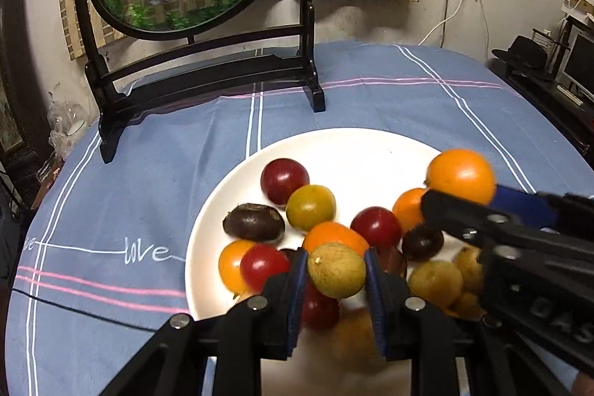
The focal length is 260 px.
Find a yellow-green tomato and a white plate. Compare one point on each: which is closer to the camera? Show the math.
Yellow-green tomato: pixel (310, 207), depth ≈ 19.0 cm
White plate: pixel (360, 150), depth ≈ 25.5 cm
Depths: 19.0 < 25.5
Closer to the camera: yellow-green tomato
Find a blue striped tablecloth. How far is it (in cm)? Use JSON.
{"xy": [124, 216], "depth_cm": 21.0}
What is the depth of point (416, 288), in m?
0.154
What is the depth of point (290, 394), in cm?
11.7
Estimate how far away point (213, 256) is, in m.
0.176
